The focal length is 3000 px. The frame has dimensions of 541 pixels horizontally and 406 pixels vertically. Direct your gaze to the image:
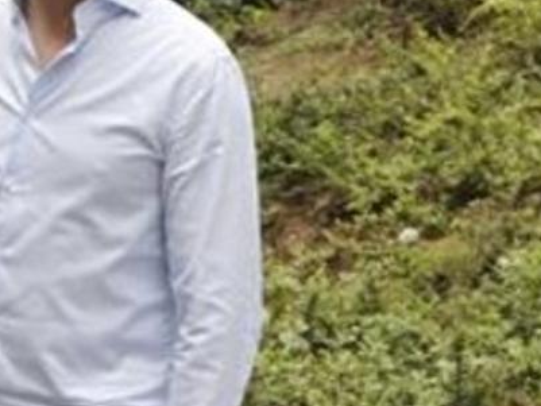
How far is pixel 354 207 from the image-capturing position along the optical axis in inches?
336

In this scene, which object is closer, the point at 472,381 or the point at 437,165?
the point at 472,381

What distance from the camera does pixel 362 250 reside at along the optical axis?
828 cm

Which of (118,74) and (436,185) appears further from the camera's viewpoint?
(436,185)

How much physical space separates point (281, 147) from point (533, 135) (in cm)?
81

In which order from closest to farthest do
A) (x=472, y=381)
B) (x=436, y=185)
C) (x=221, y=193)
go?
1. (x=221, y=193)
2. (x=472, y=381)
3. (x=436, y=185)

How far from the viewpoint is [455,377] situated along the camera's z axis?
721 cm

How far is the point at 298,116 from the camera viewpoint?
9.09 metres

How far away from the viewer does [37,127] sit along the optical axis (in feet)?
13.4

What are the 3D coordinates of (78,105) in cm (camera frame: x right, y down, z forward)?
(-26, -13, 406)

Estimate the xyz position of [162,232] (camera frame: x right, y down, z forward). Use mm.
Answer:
(-145, 40, 4033)

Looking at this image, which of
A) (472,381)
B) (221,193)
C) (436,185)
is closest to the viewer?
(221,193)

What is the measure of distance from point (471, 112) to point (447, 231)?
2.04 ft

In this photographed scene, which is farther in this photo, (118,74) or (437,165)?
(437,165)

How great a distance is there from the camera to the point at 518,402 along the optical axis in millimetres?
7107

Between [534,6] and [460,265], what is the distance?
156 centimetres

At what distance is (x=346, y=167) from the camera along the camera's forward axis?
8733 millimetres

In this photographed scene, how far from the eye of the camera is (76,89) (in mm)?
4071

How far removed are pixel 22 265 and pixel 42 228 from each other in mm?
58

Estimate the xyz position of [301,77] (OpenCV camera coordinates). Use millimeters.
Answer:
(99, -400, 9556)

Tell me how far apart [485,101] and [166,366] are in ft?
16.0

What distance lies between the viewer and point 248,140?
13.3 feet

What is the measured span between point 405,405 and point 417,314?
57cm
